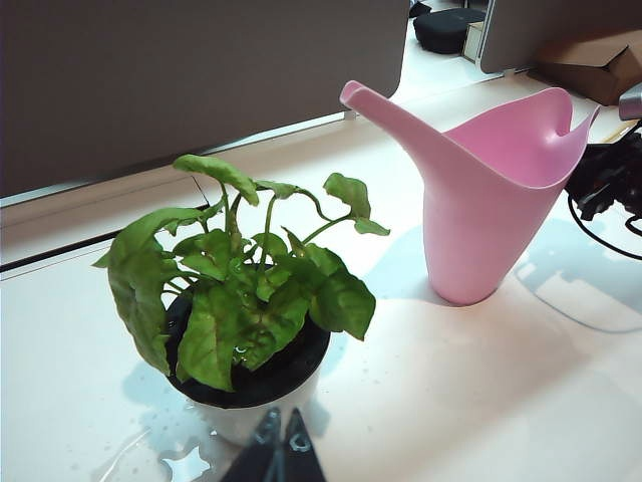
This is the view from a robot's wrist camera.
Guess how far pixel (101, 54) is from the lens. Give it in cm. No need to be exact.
Somewhere near 59 cm.
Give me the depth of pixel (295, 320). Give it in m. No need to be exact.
Approximately 0.28 m.
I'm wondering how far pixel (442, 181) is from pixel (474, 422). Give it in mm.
Best guess: 233 mm.
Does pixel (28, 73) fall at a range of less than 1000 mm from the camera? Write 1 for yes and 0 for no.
1
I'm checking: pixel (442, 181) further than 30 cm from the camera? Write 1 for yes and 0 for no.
1
